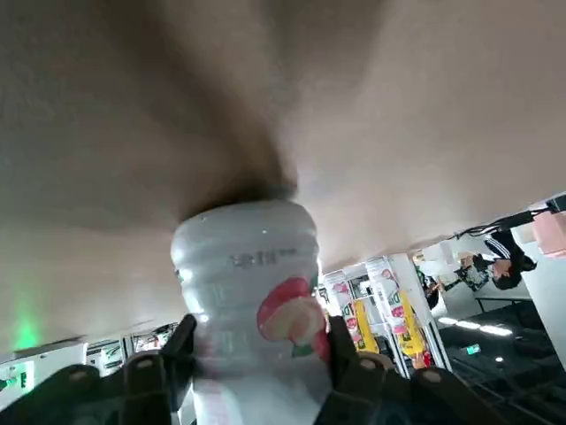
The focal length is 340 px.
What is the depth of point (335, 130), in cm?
10.3
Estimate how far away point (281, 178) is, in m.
0.13
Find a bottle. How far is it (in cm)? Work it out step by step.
Pixel: (244, 257)
Edge pixels: (197, 321), (321, 308)
Size in the image = sqrt((321 - 197)**2 + (321 - 308)**2) = 125 px
Real size ~ 4.3 cm
Distance from the camera = focal length * real size / size in the image = 340 * 4.3 / 125 = 11.7 cm
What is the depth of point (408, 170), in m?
0.17
